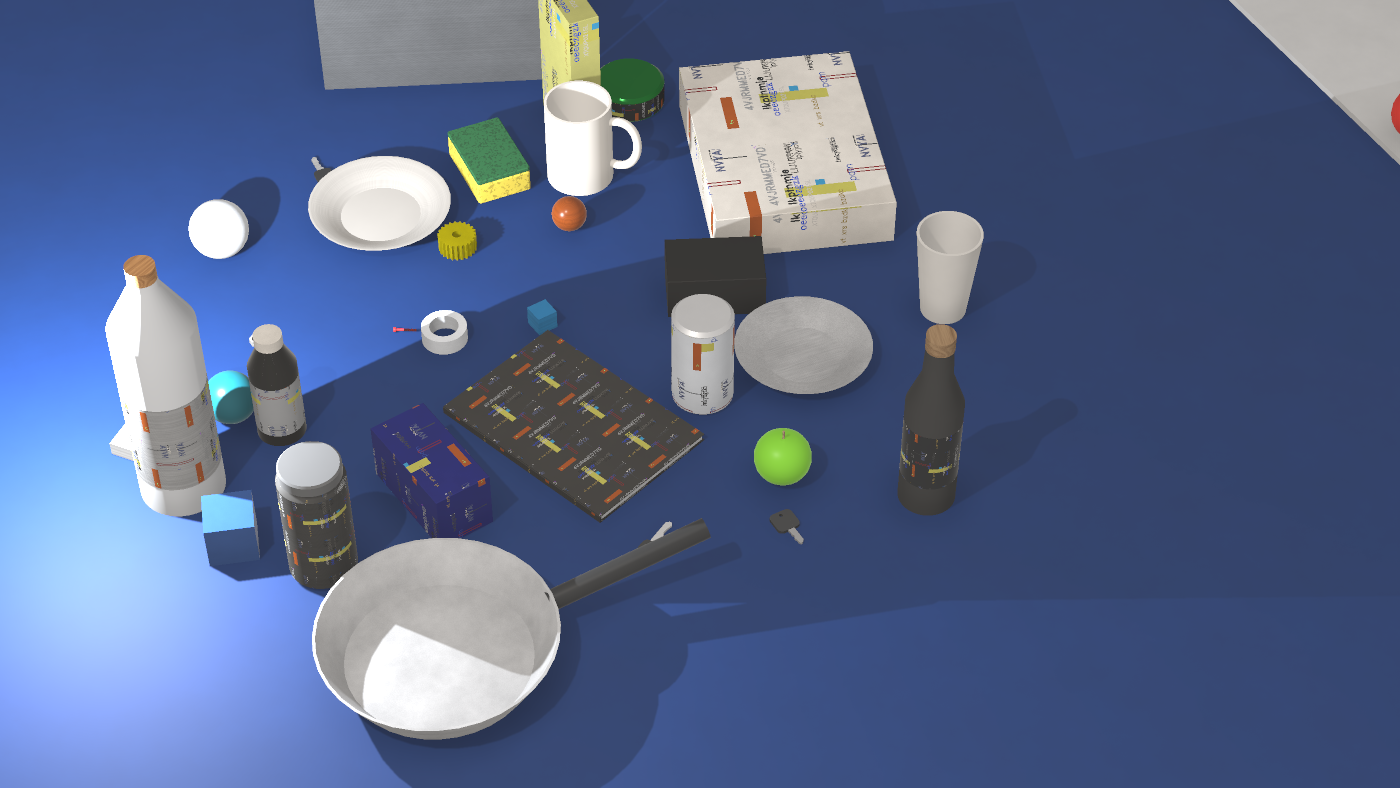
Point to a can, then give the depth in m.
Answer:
[633, 88], 3.165 m

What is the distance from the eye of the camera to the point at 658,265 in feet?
9.848

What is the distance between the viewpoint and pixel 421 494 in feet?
8.801

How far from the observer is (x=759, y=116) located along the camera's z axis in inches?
121.73

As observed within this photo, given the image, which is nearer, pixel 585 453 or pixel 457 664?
pixel 457 664

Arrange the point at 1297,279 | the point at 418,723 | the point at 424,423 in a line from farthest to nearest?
the point at 1297,279
the point at 424,423
the point at 418,723

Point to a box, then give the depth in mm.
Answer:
(716, 271), 2917 mm

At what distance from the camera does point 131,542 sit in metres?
2.711

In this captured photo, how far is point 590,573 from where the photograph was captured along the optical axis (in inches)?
102.99

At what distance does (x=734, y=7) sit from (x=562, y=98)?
0.362 metres

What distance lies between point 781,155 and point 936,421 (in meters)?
0.522

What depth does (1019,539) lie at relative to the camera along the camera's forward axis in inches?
107.02

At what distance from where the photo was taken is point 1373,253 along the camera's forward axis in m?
3.020

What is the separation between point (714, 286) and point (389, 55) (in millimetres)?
554

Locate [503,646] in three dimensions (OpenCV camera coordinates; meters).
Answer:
(-0.193, 0.248, 2.614)

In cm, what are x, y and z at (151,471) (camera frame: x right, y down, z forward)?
(-55.4, 7.8, 269.3)

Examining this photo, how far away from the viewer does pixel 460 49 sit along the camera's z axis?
318.9 centimetres

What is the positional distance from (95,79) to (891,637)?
1.263 m

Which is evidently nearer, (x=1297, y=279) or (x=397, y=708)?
(x=397, y=708)
